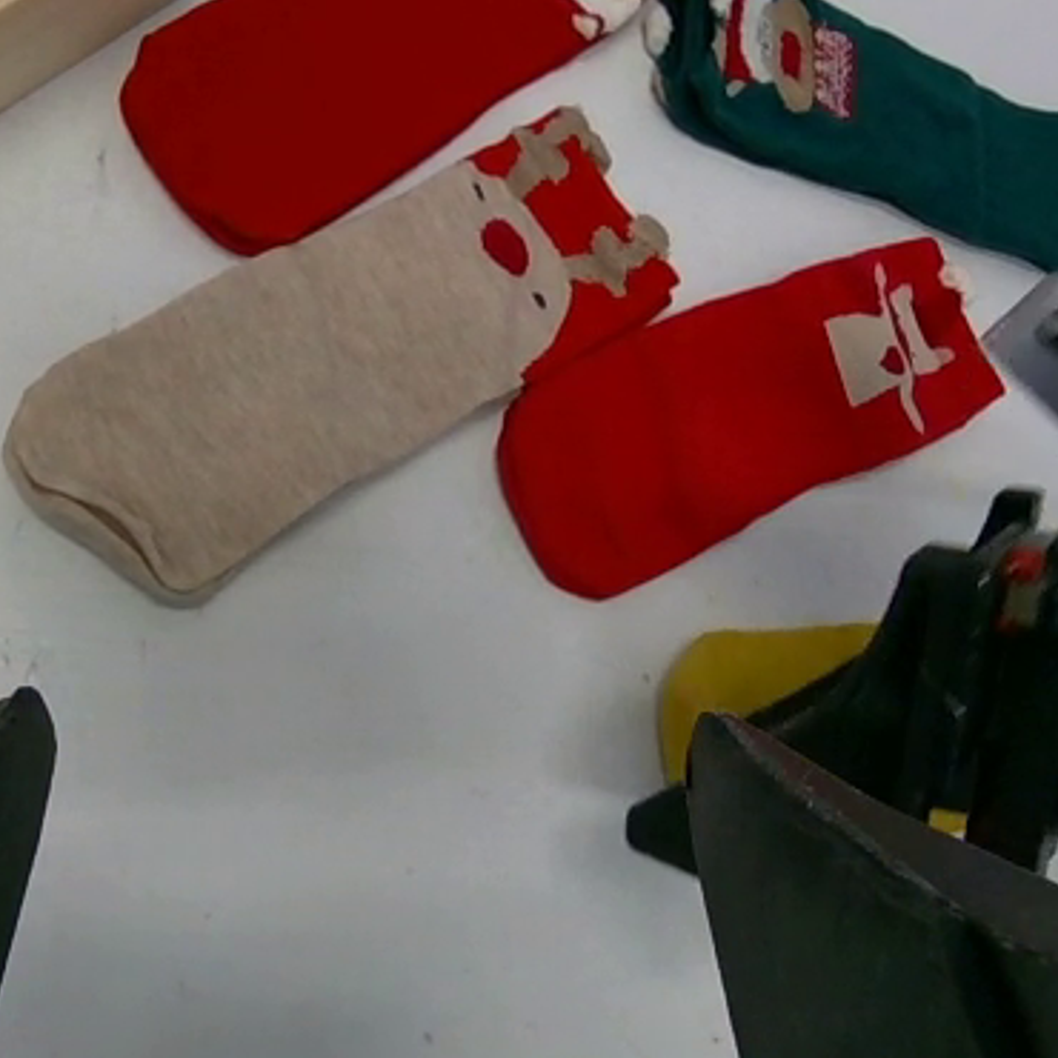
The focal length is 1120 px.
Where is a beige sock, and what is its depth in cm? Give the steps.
Location: (178, 441)
Edge pixels: (272, 251), (402, 457)
Span in pixels = sqrt((402 - 272)**2 + (457 - 251)**2) = 244 px
Actual span ~ 7.7 cm
Depth = focal length * actual span / span in pixels = 1120 * 7.7 / 244 = 35.3 cm
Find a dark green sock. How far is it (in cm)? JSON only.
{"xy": [790, 84], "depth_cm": 46.0}
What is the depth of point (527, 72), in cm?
41.2
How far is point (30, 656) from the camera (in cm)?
31.8
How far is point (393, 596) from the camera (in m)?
0.365
